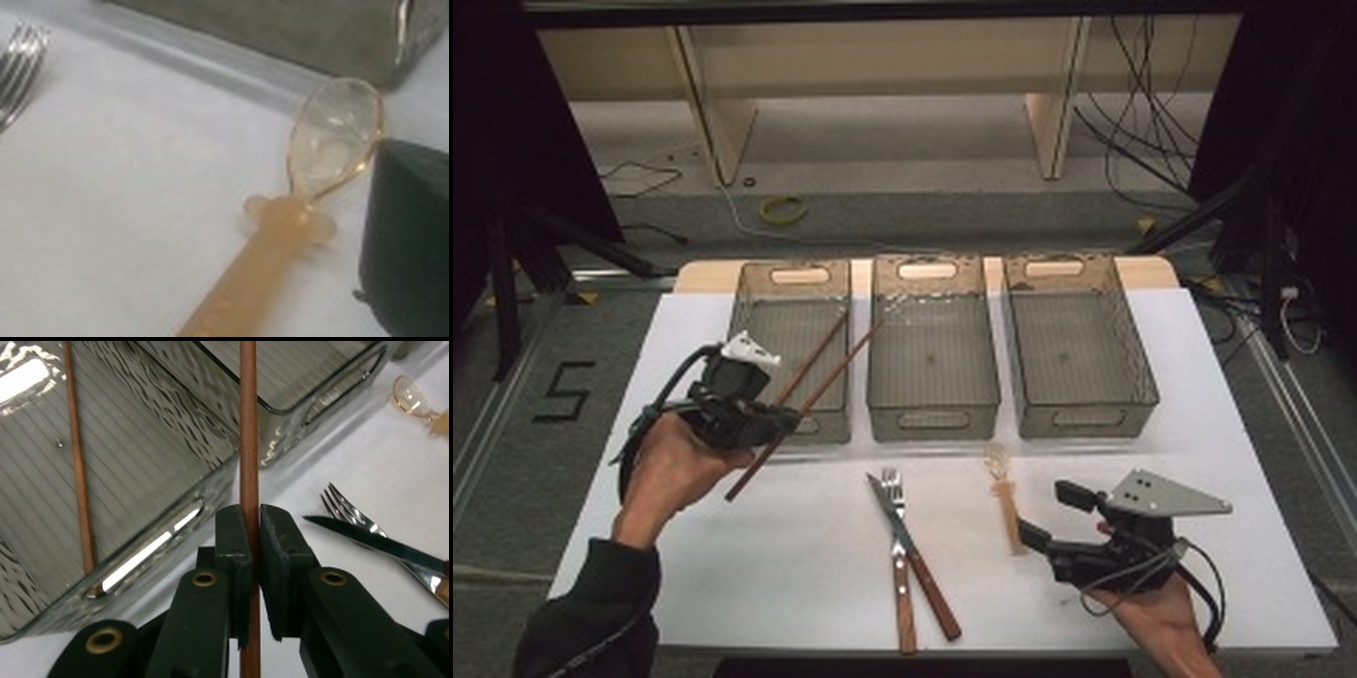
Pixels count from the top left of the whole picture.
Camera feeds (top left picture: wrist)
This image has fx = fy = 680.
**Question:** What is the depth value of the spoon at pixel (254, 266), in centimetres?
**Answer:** 19.2 centimetres

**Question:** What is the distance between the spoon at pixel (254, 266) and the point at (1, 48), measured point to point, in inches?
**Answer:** 6.2 inches

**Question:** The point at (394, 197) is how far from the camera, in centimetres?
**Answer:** 9.9 centimetres

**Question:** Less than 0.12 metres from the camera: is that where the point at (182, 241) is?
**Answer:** No

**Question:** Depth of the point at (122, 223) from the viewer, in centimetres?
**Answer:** 21.7 centimetres

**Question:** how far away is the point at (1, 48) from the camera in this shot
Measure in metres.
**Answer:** 0.281 metres

